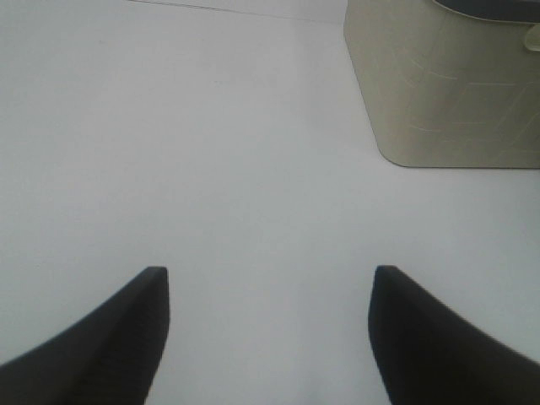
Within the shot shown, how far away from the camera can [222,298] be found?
35.9 cm

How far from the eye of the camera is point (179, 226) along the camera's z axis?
15.82 inches

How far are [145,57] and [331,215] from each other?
0.340 m

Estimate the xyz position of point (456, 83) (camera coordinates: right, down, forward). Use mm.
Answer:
(162, -91, 371)

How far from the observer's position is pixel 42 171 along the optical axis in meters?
0.433

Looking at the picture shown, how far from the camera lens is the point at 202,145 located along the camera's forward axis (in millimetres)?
473

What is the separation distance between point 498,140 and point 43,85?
0.521m

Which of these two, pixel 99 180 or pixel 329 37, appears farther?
pixel 329 37

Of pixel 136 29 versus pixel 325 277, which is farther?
pixel 136 29

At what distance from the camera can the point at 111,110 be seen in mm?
500

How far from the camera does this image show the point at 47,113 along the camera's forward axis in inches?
19.24

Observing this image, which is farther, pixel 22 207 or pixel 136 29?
pixel 136 29

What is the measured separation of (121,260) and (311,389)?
0.630 ft

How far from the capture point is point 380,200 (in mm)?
439

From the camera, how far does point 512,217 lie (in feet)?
1.428

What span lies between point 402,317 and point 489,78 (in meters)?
0.335

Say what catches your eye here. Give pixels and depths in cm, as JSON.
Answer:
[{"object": "beige bin", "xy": [447, 94], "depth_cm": 38.2}]

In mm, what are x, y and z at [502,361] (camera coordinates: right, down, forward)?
(40, 30, 73)
